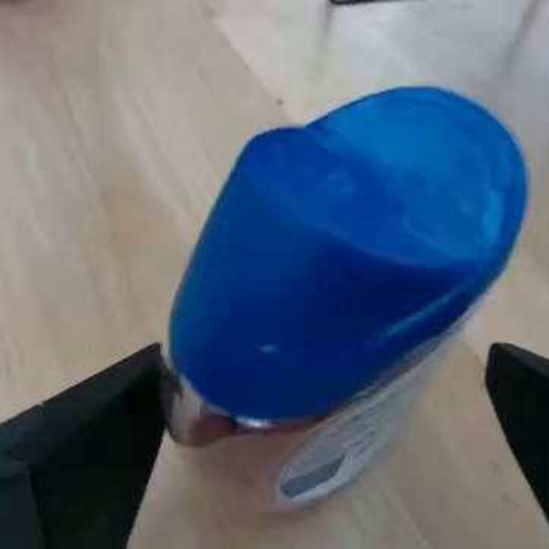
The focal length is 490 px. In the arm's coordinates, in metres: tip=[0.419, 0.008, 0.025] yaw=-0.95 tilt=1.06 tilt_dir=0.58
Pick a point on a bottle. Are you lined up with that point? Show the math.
Bottle: pixel (295, 383)
Where the gripper would land, going straight down: (309, 429)
Error right in the image: about -0.010 m
Error up in the image: about -0.019 m (measured parallel to the ground, though from here the point appears above the landing spot)
Image right, in the arm's axes = (cos(yaw), sin(yaw)) = (cos(-0.95), sin(-0.95)) = (0.582, -0.813)
Image up, in the arm's axes = (-sin(yaw), cos(yaw)) = (0.813, 0.582)
Move = error right * image right + error up * image up = -0.010 * (0.582, -0.813) + (-0.019) * (0.813, 0.582) = (-0.021, -0.003) m
Goal = tip + move = (0.419, 0.008) + (-0.021, -0.003) = (0.398, 0.005) m
Distance to move = sqrt((-0.021)^2 + (-0.003)^2) = 0.021 m
Lined up (within 0.02 m)? 0.021 >= 0.02, so no
